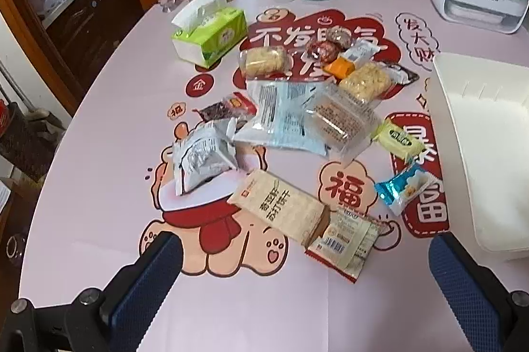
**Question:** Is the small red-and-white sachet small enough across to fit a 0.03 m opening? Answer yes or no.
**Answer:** No

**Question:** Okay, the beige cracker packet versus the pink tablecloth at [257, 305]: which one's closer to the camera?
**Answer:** The pink tablecloth

